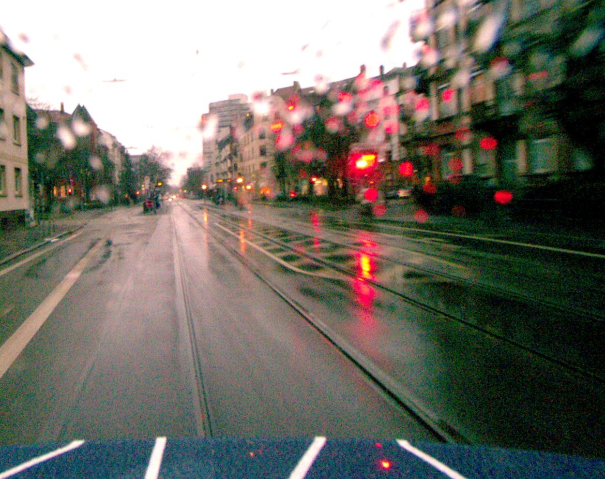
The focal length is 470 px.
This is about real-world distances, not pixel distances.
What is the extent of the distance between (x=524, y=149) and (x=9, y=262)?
24.4 m

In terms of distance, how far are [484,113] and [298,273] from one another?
21.6m

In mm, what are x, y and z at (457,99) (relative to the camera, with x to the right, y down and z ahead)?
(8546, -8383, 31178)

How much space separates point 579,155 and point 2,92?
26.9 metres

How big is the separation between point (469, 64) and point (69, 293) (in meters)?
28.2

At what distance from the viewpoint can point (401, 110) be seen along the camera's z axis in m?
75.9

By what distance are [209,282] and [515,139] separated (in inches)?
925

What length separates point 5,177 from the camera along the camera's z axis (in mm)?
21649

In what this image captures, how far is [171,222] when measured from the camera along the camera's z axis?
1004 inches

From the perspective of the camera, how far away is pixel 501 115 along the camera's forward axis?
87.3 feet

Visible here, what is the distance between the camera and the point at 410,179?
77346mm

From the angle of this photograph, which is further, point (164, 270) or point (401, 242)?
point (401, 242)

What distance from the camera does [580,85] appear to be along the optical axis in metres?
18.5

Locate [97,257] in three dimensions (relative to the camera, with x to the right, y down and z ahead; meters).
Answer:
(-5.63, 0.55, 12.16)

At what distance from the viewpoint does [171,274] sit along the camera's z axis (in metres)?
9.70

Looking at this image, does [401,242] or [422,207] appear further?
[422,207]

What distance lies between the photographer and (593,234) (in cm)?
1390

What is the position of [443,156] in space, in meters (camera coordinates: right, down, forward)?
(8.22, -5.35, 33.29)

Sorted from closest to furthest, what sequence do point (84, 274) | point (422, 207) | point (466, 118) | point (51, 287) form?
1. point (51, 287)
2. point (84, 274)
3. point (422, 207)
4. point (466, 118)

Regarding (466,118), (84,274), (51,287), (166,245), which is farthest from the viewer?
(466,118)

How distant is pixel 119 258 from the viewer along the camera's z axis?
12.0 metres

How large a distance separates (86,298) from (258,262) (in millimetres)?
4335

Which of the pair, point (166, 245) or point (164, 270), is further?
point (166, 245)
